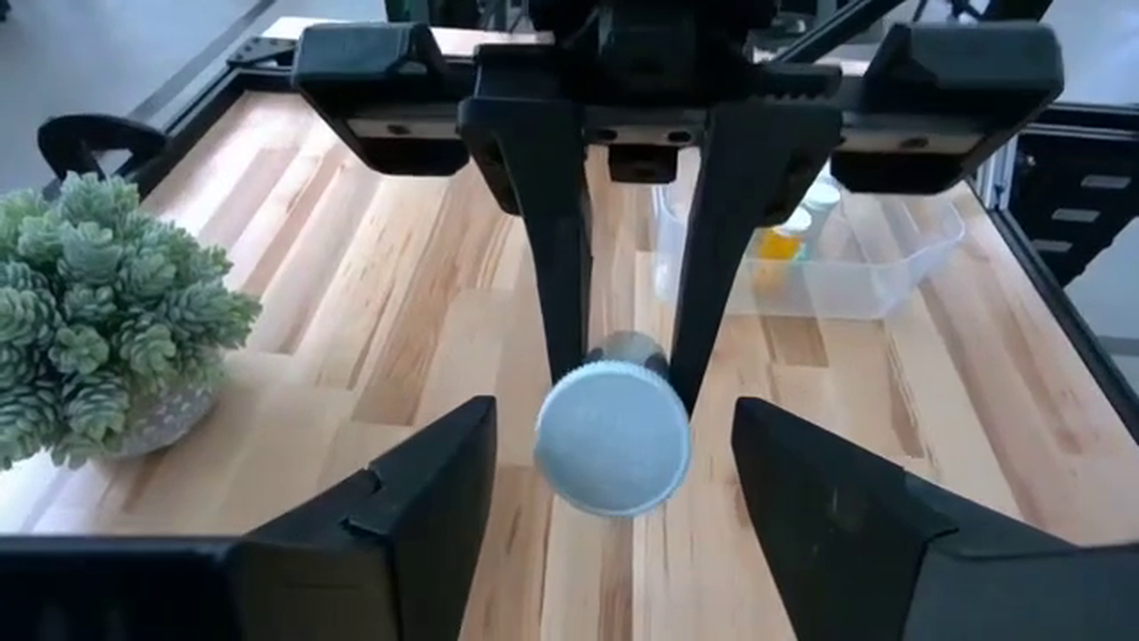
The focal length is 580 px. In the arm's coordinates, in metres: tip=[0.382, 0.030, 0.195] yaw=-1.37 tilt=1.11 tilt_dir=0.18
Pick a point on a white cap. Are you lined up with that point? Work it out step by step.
White cap: at (613, 437)
Going straight down, the gripper lands at: (626, 425)
Offset right in the picture ≈ -0.003 m
Offset up in the picture ≈ -0.006 m
Picture right, in the arm's axes = (cos(yaw), sin(yaw)) = (cos(-1.37), sin(-1.37)) = (0.199, -0.980)
Picture up, in the arm's axes = (-sin(yaw), cos(yaw)) = (0.980, 0.199)
Move = offset right · picture right + offset up · picture up = -0.003 · (0.199, -0.980) + (-0.006) · (0.980, 0.199) = (-0.006, 0.002) m
Target = tip + move = (0.382, 0.030) + (-0.006, 0.002) = (0.376, 0.032) m
Length of the move = √((-0.006)² + 0.002²) = 0.006 m
Lined up (within 0.02 m)? 0.006 < 0.02, so yes
